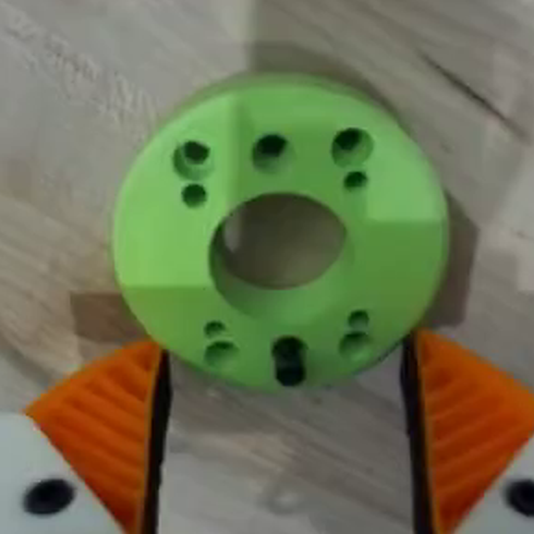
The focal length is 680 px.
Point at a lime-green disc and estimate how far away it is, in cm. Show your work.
Location: (276, 133)
Edges: (113, 231), (446, 231)
Size in the image = 446 - 113 = 333 px
Actual size ≈ 8.5 cm
Depth = focal length · actual size / size in the image = 680 · 8.5 / 333 = 17.4 cm
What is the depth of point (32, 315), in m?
0.209
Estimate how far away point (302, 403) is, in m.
0.226
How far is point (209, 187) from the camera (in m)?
0.166
